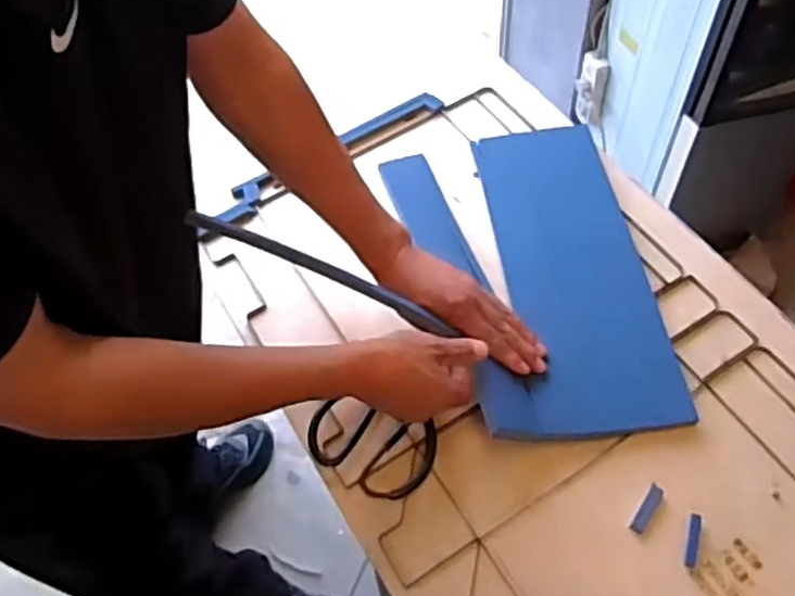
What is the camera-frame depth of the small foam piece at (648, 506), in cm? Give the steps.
Edge pixels: (660, 486), (634, 533)
Physical size across the view ≈ 4.7 cm
Size in pixels = √((660 - 634)² + (533 - 486)²) = 54 px
Focal length ≈ 770 px
Distance = focal length · physical size / size in pixels = 770 · 4.7 / 54 = 67.0 cm
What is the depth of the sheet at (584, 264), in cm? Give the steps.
Edge pixels: (582, 126), (582, 437)
Physical size across the view ≈ 33.1 cm
Size in pixels = 437 - 126 = 311 px
Distance = focal length · physical size / size in pixels = 770 · 33.1 / 311 = 82.0 cm
